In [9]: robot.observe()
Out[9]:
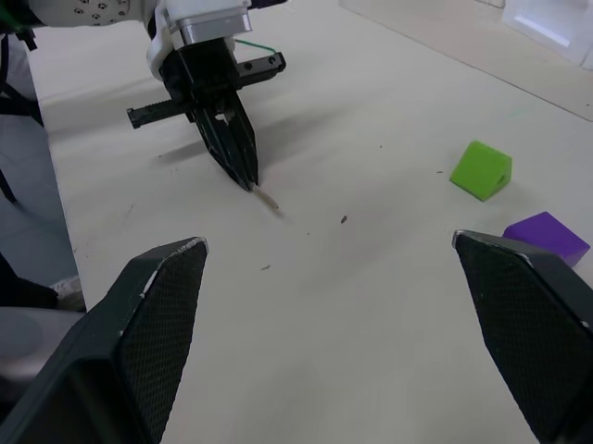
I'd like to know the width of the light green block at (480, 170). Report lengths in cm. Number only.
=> 3.7
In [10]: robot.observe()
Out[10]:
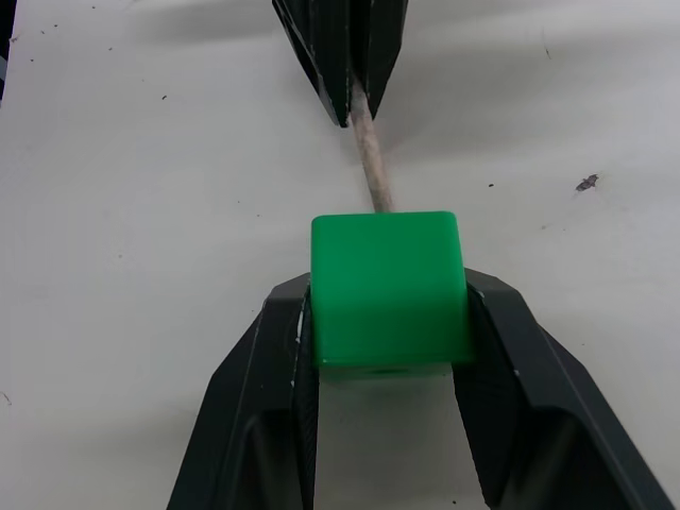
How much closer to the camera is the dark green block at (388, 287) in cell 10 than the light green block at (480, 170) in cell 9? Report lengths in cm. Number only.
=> 16.9
